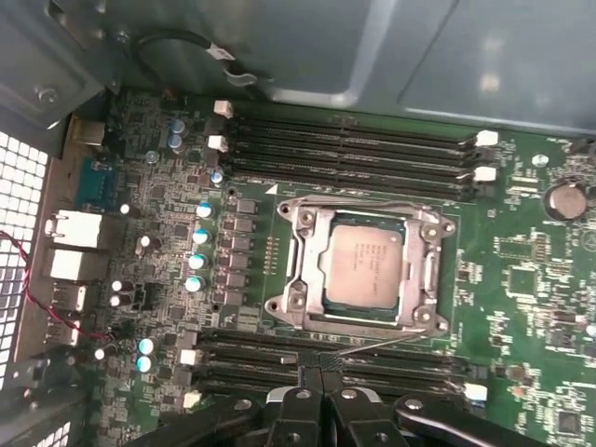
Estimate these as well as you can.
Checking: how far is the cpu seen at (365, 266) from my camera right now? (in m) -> I'd estimate 0.205 metres.
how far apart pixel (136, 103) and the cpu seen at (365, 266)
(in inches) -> approx 6.6 inches
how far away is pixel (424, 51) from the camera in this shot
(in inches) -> Somewhere near 6.3 inches.
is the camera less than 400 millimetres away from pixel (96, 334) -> yep
